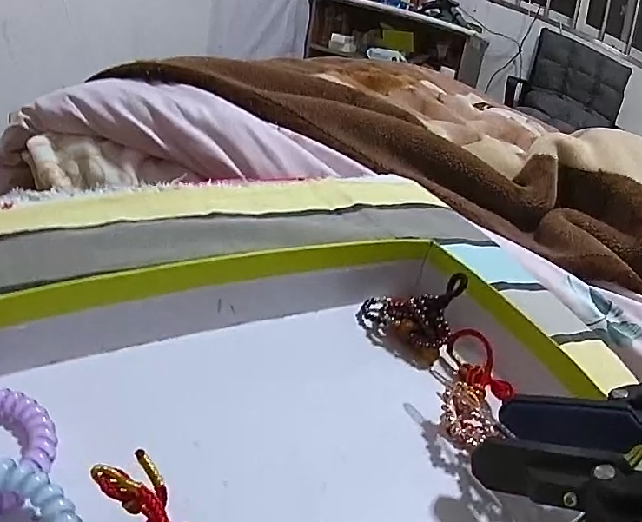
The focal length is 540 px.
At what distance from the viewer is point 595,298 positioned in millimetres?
463

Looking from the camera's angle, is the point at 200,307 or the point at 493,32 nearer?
the point at 200,307

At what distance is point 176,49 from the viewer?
63.12 inches

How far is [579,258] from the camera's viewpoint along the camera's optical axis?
54.7cm

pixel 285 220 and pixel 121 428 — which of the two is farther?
pixel 285 220

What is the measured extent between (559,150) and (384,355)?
1.888 feet

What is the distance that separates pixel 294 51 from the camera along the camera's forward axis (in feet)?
7.437

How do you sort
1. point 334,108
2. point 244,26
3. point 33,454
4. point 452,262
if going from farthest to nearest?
point 244,26
point 334,108
point 452,262
point 33,454

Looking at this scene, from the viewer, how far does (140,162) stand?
0.532 meters

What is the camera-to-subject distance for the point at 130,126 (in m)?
0.524

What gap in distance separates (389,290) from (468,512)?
0.408ft

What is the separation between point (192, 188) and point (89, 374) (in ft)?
0.593

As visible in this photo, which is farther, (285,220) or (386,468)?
(285,220)

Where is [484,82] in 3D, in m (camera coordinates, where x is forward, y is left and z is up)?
(2.395, -0.814, 0.877)

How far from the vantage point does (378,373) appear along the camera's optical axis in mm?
222

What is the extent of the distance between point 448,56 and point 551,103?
486mm

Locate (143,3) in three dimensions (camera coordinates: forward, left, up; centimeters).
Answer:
(139.7, 44.6, 79.0)

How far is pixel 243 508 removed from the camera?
0.482 ft

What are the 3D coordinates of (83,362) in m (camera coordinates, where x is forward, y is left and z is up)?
(0.182, 0.088, -0.036)

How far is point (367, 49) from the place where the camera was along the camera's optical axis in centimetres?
225.8

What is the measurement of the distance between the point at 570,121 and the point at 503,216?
1.849 m

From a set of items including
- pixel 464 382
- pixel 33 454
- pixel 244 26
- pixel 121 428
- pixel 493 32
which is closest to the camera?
pixel 33 454

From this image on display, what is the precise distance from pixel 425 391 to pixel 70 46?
1353 millimetres
